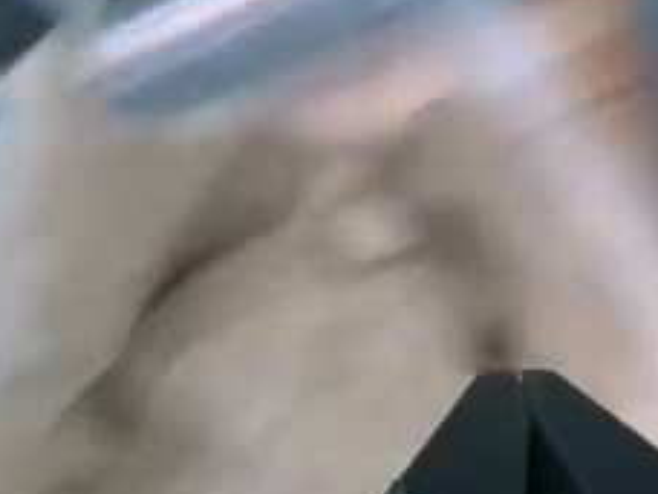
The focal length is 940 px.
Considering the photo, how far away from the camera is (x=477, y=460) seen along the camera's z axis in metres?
0.079

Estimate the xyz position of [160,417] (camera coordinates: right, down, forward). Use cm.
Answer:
(-5.1, 5.3, 29.6)

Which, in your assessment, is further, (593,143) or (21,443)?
(593,143)

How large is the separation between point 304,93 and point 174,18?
55mm

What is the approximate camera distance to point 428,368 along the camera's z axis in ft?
1.054

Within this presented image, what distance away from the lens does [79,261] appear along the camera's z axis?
0.272m

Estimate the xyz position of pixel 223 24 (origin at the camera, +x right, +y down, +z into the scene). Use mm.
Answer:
(-38, -82, 354)

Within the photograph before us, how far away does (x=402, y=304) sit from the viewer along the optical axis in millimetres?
326

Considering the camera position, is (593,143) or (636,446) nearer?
(636,446)

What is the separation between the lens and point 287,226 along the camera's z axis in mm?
321

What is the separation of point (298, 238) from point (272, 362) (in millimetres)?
43

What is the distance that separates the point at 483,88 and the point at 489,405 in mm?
289

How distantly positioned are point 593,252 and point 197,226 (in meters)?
0.158

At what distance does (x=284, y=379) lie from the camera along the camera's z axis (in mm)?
306

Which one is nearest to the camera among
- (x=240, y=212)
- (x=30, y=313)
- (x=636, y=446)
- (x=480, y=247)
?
(x=636, y=446)

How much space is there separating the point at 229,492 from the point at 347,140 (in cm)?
13.9

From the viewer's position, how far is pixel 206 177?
29.6 centimetres

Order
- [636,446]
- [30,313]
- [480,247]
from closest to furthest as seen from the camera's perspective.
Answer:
[636,446]
[30,313]
[480,247]

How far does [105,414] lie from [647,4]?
0.259 m

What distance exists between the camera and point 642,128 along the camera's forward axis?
0.366 metres

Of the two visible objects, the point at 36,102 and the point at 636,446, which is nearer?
the point at 636,446

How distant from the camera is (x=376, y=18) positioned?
0.368 metres

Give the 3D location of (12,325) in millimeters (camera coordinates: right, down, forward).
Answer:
(-85, 21, 265)
